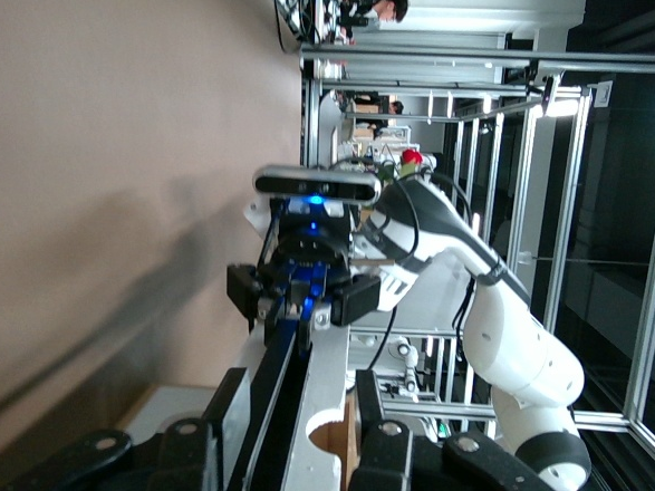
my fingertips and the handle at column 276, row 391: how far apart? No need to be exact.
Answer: About 2 in from the handle at column 276, row 391.
